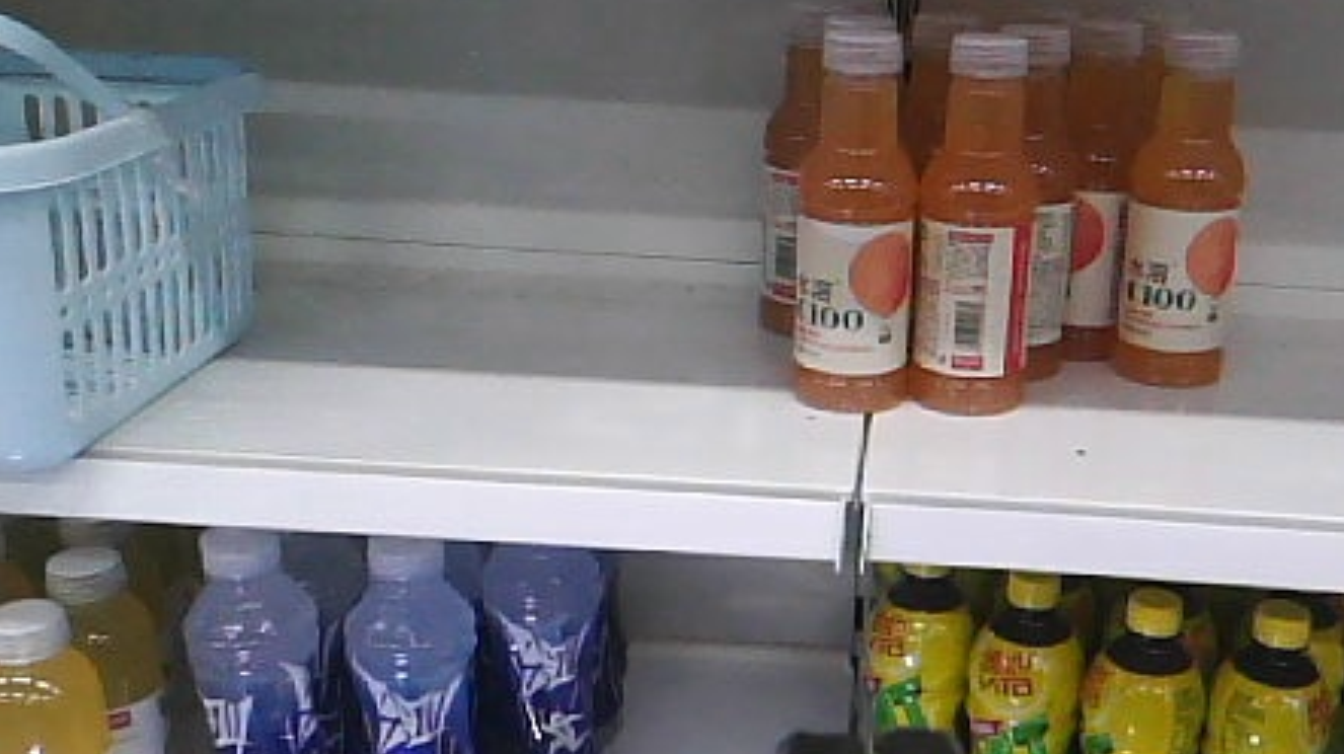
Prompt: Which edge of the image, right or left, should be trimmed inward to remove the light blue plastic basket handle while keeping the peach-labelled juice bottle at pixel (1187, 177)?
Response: left

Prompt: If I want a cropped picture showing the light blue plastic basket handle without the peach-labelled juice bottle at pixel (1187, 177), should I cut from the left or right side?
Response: right

